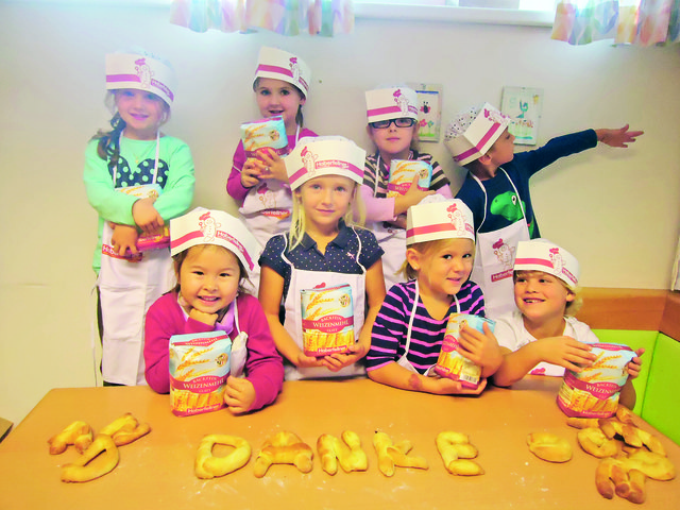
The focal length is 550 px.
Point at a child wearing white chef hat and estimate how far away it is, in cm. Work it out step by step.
Position in the image: (134, 203)
Opposite edges: (124, 381), (143, 53)
Size in pixels = √((143 - 124)² + (381 - 53)²) = 329 px
Physical size ≈ 91.4 cm
Depth = focal length · physical size / size in pixels = 550 · 91.4 / 329 = 152.8 cm
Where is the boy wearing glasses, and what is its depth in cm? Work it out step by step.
Position in the image: (377, 172)
Opposite edges: (388, 289), (394, 87)
Size in pixels = √((394 - 388)² + (289 - 87)²) = 202 px
Physical size ≈ 62.1 cm
Depth = focal length · physical size / size in pixels = 550 · 62.1 / 202 = 169.1 cm
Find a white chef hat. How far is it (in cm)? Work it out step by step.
Position in the image: (214, 234)
Opposite edges: (170, 223), (259, 247)
Size in pixels = √((259 - 170)² + (247 - 223)²) = 92 px
Physical size ≈ 19.8 cm
Depth = focal length · physical size / size in pixels = 550 · 19.8 / 92 = 118.4 cm
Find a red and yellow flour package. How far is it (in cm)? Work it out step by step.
Position in the image: (199, 372)
Opposite edges: (189, 415), (206, 333)
Size in pixels = √((206 - 189)² + (415 - 333)²) = 84 px
Physical size ≈ 16.7 cm
Depth = focal length · physical size / size in pixels = 550 · 16.7 / 84 = 109.3 cm
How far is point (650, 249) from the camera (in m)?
2.078
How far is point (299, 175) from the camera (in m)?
1.368
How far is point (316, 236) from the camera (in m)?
1.418
